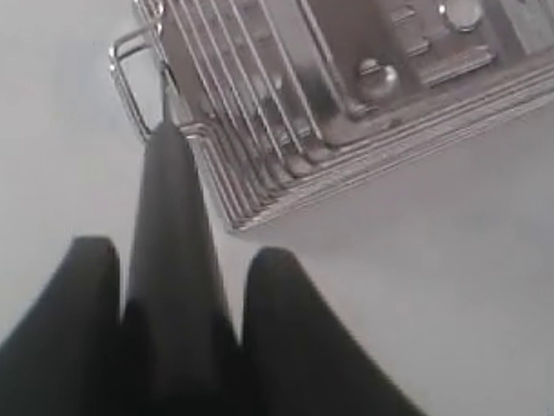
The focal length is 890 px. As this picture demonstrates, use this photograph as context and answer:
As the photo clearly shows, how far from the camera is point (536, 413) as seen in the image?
1.165ft

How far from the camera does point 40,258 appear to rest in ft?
1.093

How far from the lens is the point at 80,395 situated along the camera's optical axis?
0.276 ft

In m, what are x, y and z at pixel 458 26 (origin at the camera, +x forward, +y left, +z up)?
(0.379, -0.076, 0.076)

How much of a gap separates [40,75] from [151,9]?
0.170ft

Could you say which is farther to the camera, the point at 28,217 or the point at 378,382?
the point at 28,217

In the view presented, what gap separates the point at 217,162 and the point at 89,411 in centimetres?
25.2

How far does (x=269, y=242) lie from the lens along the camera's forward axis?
1.150 feet

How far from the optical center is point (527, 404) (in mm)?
355

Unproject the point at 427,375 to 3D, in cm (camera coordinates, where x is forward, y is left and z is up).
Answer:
(35.1, -5.5, -6.1)

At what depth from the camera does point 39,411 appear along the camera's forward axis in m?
0.081

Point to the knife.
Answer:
(164,186)

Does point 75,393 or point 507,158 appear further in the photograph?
point 507,158

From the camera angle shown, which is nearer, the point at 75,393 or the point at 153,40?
the point at 75,393

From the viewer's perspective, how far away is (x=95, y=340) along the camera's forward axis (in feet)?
0.306

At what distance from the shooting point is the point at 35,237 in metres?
0.334

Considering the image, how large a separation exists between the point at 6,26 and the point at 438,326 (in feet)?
0.676

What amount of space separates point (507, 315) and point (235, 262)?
0.107m
